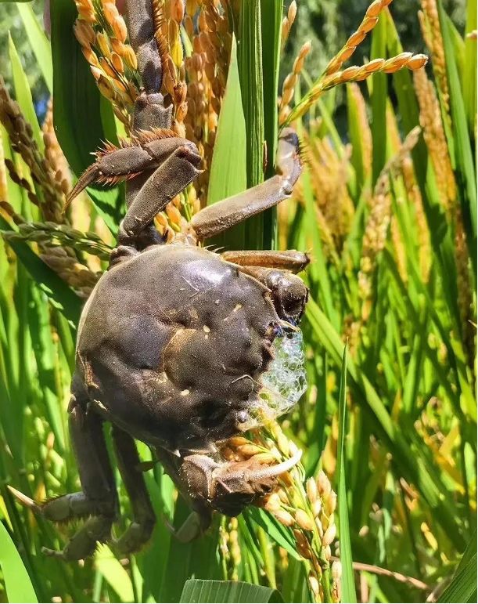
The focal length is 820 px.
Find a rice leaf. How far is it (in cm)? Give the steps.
Pixel: (229, 152)
Endpoints: (228, 247), (234, 36)
Size in the image = √((234 − 228)² + (247 − 36)²) = 211 px
Physical size ≈ 7.2 cm
Distance = focal length × physical size / size in the image = 820 × 7.2 / 211 = 28.0 cm
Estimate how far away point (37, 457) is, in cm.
36.7
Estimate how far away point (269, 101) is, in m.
0.282
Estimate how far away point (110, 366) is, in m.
0.275
